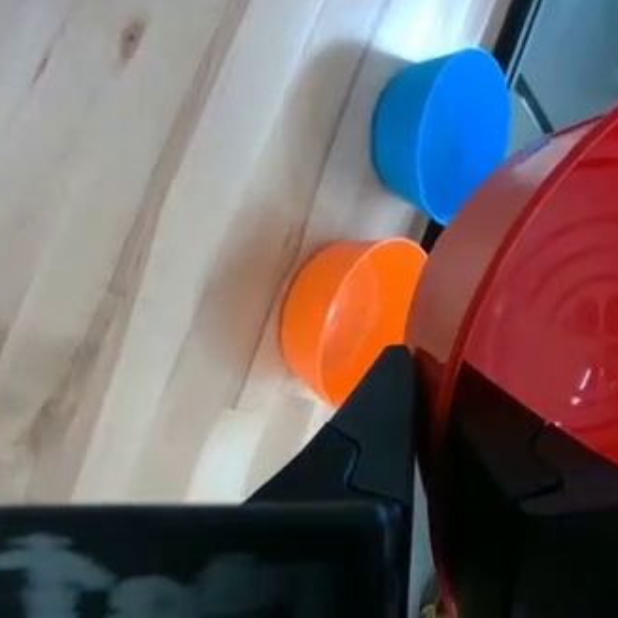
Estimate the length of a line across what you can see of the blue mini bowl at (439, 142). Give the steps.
True size ≈ 11.5 cm
Edges: (388, 187), (496, 64)
Size in the image = √((496 − 388)² + (187 − 64)²) = 164 px
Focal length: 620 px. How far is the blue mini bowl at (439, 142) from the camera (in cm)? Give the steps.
Depth = focal length × true size / size in the image = 620 × 11.5 / 164 = 43.5 cm
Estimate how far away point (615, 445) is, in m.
0.139
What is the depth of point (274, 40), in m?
0.329
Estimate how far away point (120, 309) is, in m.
0.295
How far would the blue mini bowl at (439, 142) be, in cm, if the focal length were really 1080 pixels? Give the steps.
Depth = focal length × true size / size in the image = 1080 × 11.5 / 164 = 75.7 cm
